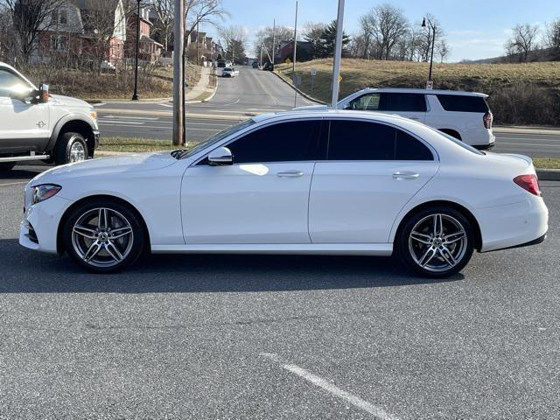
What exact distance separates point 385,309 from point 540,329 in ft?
3.89

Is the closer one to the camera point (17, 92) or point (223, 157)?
point (223, 157)

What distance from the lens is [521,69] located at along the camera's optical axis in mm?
56031

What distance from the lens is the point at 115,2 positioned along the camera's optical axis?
2283 inches

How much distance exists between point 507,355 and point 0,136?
9.02 metres

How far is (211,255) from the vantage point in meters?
6.43

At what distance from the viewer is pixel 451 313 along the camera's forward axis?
4.83 meters

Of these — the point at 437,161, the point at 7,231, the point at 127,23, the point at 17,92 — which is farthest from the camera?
the point at 127,23

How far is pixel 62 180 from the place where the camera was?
18.0 ft

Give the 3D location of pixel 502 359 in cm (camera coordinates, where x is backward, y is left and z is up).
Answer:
(-399, -151, -101)

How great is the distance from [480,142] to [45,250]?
41.7ft

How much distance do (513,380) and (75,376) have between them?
8.87ft

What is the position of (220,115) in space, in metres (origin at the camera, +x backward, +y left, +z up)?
(-32.19, 3.27, 5.18)

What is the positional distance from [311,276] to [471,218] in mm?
1631

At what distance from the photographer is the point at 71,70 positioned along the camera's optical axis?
43.2 metres

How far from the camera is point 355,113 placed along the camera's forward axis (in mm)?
5891

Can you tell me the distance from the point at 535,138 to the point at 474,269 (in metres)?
24.4

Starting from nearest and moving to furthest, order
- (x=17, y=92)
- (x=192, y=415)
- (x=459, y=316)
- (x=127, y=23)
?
(x=192, y=415), (x=459, y=316), (x=17, y=92), (x=127, y=23)

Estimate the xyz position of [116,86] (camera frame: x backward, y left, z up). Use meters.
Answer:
(-44.50, 12.31, 9.34)

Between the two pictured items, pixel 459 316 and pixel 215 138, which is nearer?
pixel 459 316

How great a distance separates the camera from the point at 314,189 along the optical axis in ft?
18.1

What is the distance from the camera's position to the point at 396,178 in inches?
220

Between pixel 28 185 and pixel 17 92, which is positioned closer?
pixel 28 185
